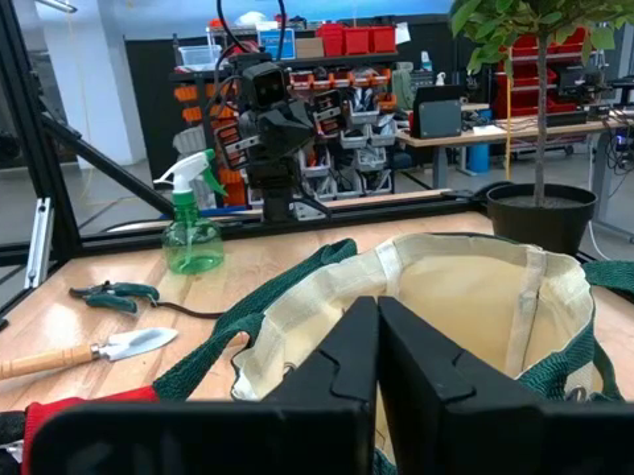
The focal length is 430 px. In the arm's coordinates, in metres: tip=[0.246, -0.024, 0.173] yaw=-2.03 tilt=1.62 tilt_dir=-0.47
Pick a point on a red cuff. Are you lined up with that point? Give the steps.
Red cuff: at (36, 411)
Going straight down, the gripper lands: below the image
Error right in the image ≈ -0.211 m
Error up in the image ≈ 0.127 m
Image right, in the arm's axes = (cos(yaw), sin(yaw)) = (cos(-2.03), sin(-2.03)) = (-0.443, -0.896)
Image up, in the arm's axes = (-sin(yaw), cos(yaw)) = (0.896, -0.443)
Move = error right × image right + error up × image up = -0.211 × (-0.443, -0.896) + 0.127 × (0.896, -0.443) = (0.207, 0.133) m
Goal = tip + move = (0.246, -0.024) + (0.207, 0.133) = (0.453, 0.109) m
Distance to move = √(0.207² + 0.133²) = 0.246 m
Lined up (within 0.02 m)? 0.246 ≥ 0.02, so no
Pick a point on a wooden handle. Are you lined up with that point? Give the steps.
Wooden handle: at (60, 358)
Going straight down, the gripper lands: below the image
Error right in the image ≈ -0.291 m
Error up in the image ≈ 0.261 m
Image right, in the arm's axes = (cos(yaw), sin(yaw)) = (cos(-2.03), sin(-2.03)) = (-0.443, -0.896)
Image up, in the arm's axes = (-sin(yaw), cos(yaw)) = (0.896, -0.443)
Move = error right × image right + error up × image up = -0.291 × (-0.443, -0.896) + 0.261 × (0.896, -0.443) = (0.363, 0.145) m
Goal = tip + move = (0.246, -0.024) + (0.363, 0.145) = (0.609, 0.121) m
Distance to move = √(0.363² + 0.145²) = 0.391 m
Lined up (within 0.02 m)? 0.391 ≥ 0.02, so no
